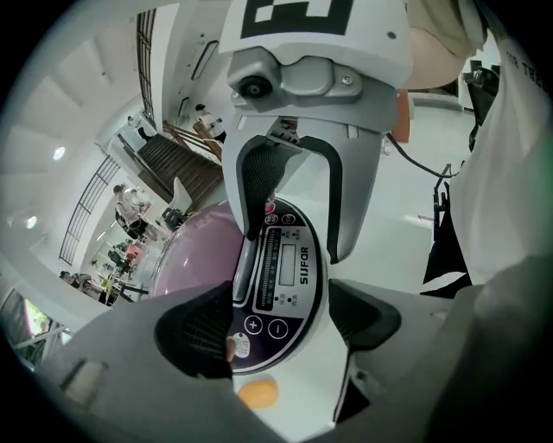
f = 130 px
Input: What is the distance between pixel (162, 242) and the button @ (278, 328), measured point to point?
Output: 135.4 inches
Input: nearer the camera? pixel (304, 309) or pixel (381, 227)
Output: pixel (304, 309)
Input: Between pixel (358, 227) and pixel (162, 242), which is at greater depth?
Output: pixel (162, 242)
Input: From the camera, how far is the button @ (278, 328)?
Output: 3.3 inches
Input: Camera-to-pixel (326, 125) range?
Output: 3.0 inches
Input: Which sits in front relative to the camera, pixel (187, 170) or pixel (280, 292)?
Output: pixel (280, 292)
